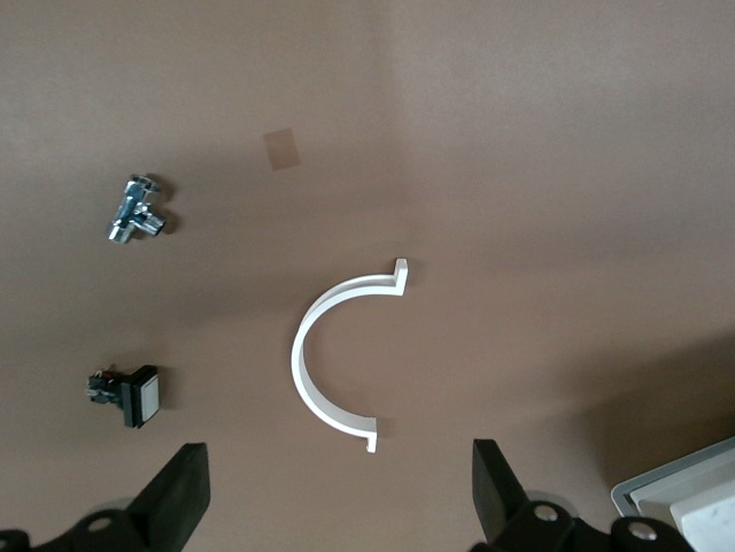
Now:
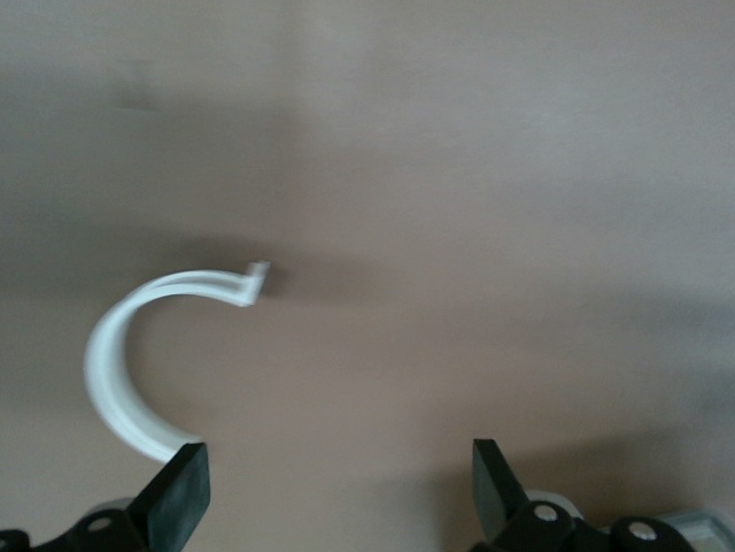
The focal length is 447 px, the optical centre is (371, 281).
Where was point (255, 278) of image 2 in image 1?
[402, 272]
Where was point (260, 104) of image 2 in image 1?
[377, 135]
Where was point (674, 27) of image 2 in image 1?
out of view
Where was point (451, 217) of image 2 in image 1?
[547, 180]
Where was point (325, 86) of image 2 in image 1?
[424, 107]
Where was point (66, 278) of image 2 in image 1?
[256, 310]
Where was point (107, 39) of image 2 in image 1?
[258, 122]
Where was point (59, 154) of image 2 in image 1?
[237, 217]
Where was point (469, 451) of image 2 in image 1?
[607, 377]
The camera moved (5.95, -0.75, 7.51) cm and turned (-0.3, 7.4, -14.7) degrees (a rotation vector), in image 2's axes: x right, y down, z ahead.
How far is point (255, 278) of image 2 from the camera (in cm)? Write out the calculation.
Match in image 1: (402, 272)
Lens distortion: small
Without the rotation = (402, 272) rotated by (0.3, -7.4, 14.7) degrees = (346, 270)
Shift in x = 346 − 255 = 91 px
Pixels from centre = 346 − 371 = -25 px
Depth = (focal length × move right − pixels from centre × move ahead) ÷ shift = (447 × 5.95 − (-25) × 7.51) ÷ 91 = (2659.65 − (-187.75)) ÷ 91 = 2847.4 ÷ 91 = 31.3 cm
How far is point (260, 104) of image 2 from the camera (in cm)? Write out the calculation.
Match in image 1: (377, 135)
Lens distortion: small
Without the rotation = (377, 135) rotated by (0.3, -7.4, 14.7) degrees = (357, 131)
Shift in x = 357 − 260 = 97 px
Pixels from centre = 357 − 371 = -14 px
Depth = (focal length × move right − pixels from centre × move ahead) ÷ shift = (447 × 5.95 − (-14) × 7.51) ÷ 97 = (2659.65 − (-105.14)) ÷ 97 = 2764.79 ÷ 97 = 28.5 cm
